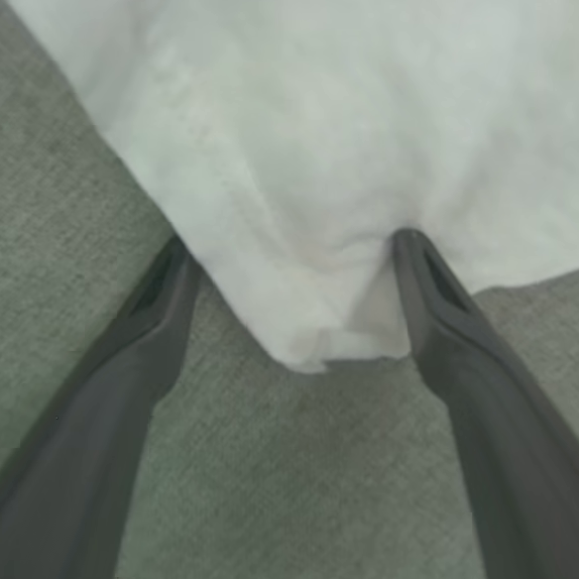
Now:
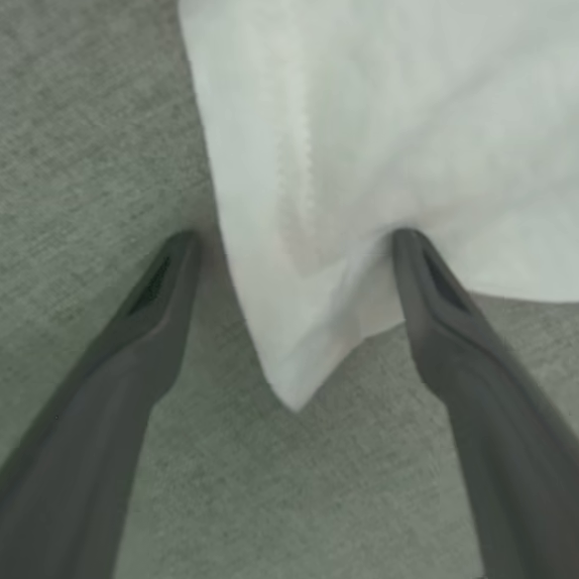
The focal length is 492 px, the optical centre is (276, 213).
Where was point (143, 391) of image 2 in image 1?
on the gripper
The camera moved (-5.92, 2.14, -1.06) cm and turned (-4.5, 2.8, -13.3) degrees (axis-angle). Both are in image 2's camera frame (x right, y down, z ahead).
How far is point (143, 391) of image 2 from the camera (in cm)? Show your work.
Same point in image 1: it moves with the camera, so can't triangulate
Depth by eye ≈ 7.5 cm
